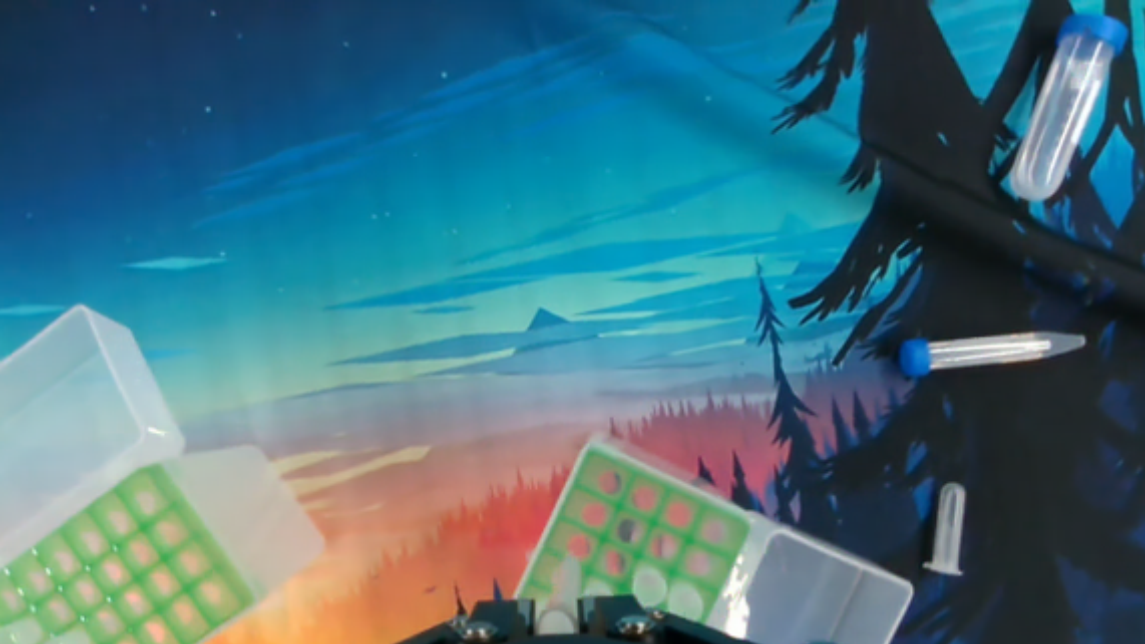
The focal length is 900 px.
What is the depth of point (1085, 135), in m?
0.537
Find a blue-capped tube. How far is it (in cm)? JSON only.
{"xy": [989, 352], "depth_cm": 53.7}
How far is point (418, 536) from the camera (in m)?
0.563
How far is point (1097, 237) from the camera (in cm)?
53.9
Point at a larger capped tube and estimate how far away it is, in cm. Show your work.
Location: (1049, 81)
Edge pixels: (1036, 95), (1089, 118)
Apparent size = √((1089 - 1036)² + (118 - 95)²) = 58 px
Real size ≈ 3.2 cm
Depth = focal length · real size / apparent size = 900 · 3.2 / 58 = 49.7 cm
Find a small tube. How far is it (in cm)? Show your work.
Location: (945, 532)
Edge pixels: (942, 572), (947, 484)
Apparent size = √((947 - 942)² + (572 - 484)²) = 88 px
Real size ≈ 5.3 cm
Depth = focal length · real size / apparent size = 900 · 5.3 / 88 = 54.2 cm
